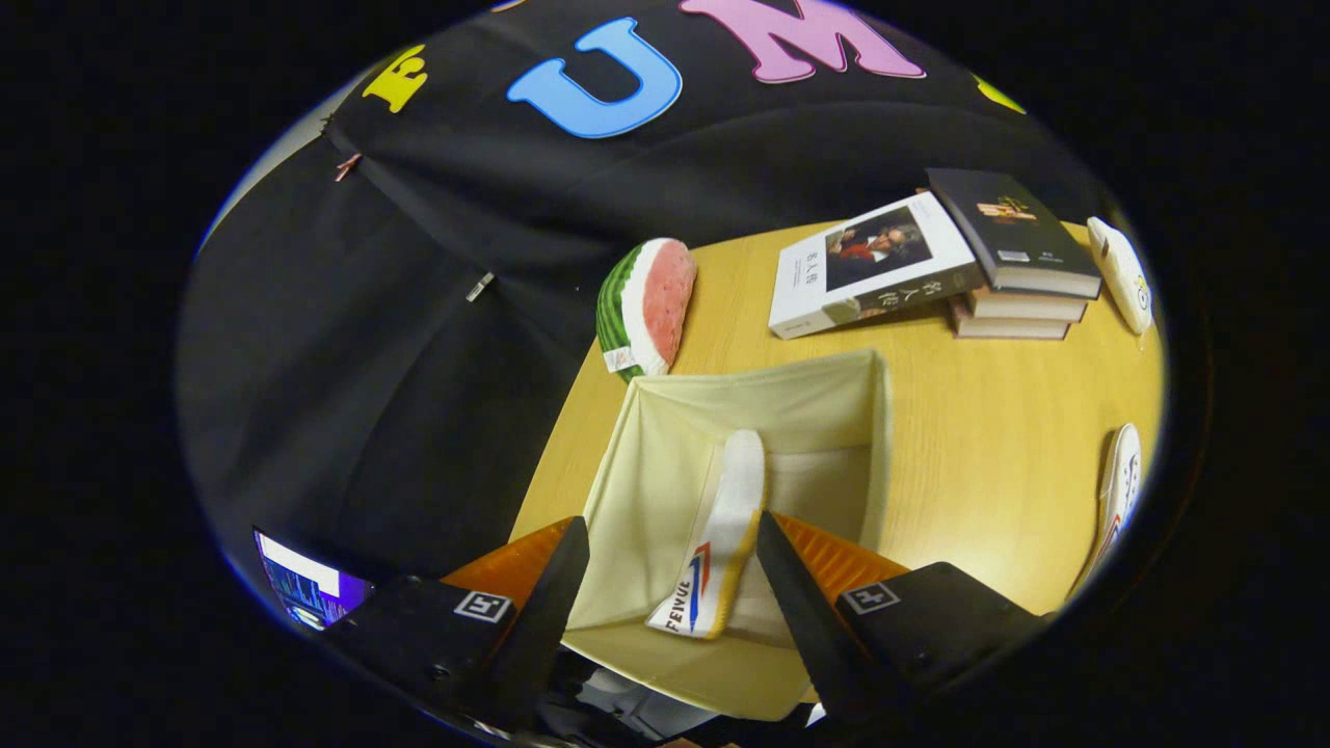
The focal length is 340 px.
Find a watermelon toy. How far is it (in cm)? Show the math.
Pixel: (648, 284)
Opposite edges: (599, 297), (683, 318)
Apparent span = √((683 - 599)² + (318 - 297)²) = 87 px
True span ≈ 14.0 cm
Depth = focal length × true span / apparent span = 340 × 14.0 / 87 = 54.7 cm
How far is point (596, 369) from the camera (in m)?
0.65
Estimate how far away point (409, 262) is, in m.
0.73
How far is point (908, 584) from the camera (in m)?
0.06
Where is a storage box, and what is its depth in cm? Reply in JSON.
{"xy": [810, 403], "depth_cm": 24.4}
